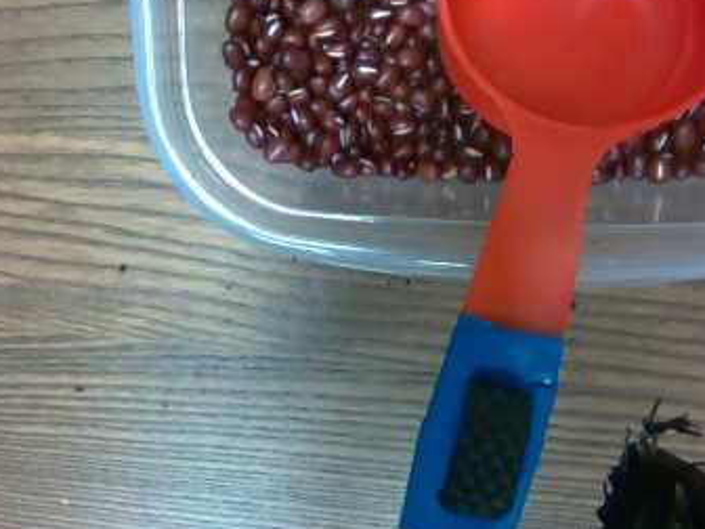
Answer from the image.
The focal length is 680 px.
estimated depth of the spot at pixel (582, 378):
22.7 centimetres
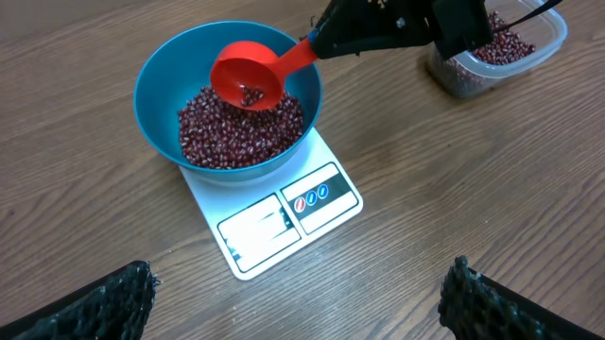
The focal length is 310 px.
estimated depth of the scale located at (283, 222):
31.3 centimetres
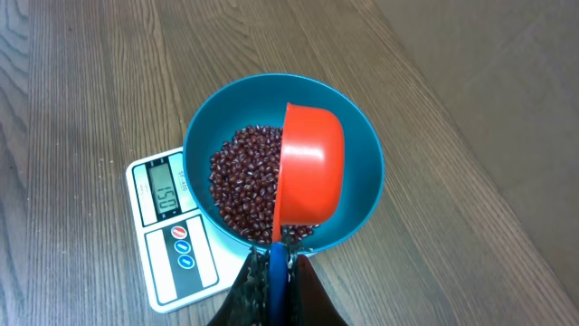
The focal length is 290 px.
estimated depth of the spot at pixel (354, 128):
28.2 centimetres
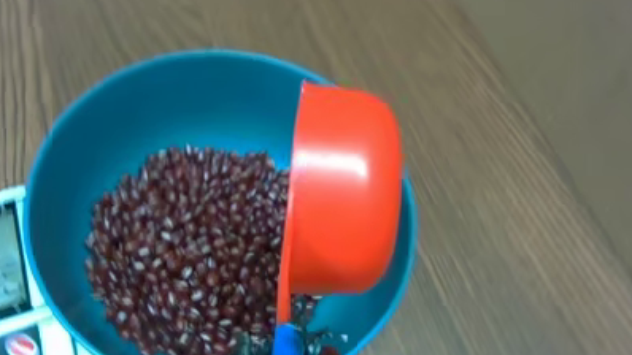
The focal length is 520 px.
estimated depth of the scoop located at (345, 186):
12.8 centimetres
